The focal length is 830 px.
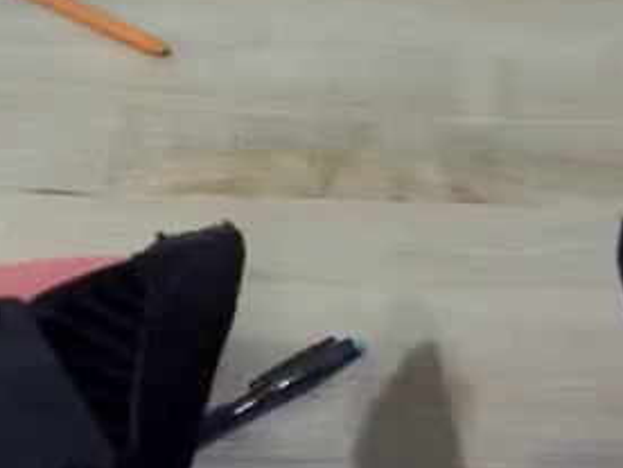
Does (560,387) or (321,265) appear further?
(321,265)

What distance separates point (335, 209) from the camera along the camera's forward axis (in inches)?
17.20

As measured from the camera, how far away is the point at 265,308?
427mm

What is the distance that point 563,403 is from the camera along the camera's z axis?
1.260 feet

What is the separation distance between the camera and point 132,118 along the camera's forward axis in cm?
47.6

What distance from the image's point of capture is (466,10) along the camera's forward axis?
0.46m

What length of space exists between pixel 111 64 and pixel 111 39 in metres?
0.02

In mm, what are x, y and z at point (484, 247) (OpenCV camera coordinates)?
(88, 7, 415)

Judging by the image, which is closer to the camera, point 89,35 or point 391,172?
point 391,172

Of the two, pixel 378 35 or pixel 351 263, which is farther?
pixel 378 35

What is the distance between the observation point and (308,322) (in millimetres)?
420

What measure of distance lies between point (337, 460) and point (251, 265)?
10.7 centimetres

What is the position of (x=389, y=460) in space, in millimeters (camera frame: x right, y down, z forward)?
(37, 106, 393)

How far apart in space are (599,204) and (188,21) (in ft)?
0.85

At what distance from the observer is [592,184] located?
414mm

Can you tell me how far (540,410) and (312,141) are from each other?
0.604 ft

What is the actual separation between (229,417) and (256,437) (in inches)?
0.64

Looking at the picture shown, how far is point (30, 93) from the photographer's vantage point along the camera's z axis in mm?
494

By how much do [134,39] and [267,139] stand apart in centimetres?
10.2

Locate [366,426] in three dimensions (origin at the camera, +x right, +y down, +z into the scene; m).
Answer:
(0.027, 0.091, 0.399)

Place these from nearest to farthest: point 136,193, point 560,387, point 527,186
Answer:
point 560,387 < point 527,186 < point 136,193

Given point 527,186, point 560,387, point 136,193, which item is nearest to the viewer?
point 560,387

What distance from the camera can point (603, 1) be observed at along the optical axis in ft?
1.47
